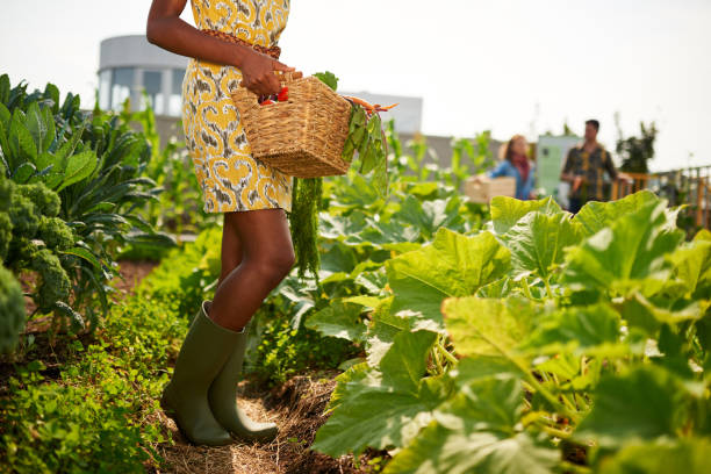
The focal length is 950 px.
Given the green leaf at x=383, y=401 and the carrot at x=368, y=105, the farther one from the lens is the carrot.
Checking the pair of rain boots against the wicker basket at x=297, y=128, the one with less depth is the wicker basket.
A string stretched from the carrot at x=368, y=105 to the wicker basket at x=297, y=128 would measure 0.3 m.
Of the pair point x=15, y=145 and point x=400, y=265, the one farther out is point x=15, y=145.
